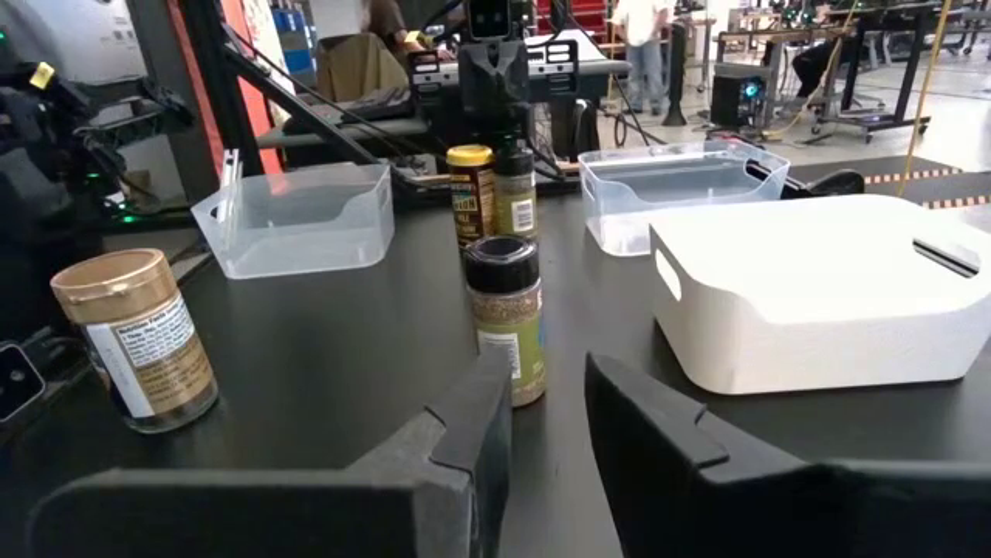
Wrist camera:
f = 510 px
Which direction and how far sideways to align the fingertips with the jar at pixel (118, 295)? In mm, please. Use a full sentence. -> To line the gripper up with the jar at pixel (118, 295), it needs to move 236 mm to the left.
Quick check: fingertips to the jar at pixel (118, 295), along the approach axis, how far? In mm, please. Use a full sentence. -> Only counting the approach direction, the jar at pixel (118, 295) is forward of the fingertip plane by 173 mm.
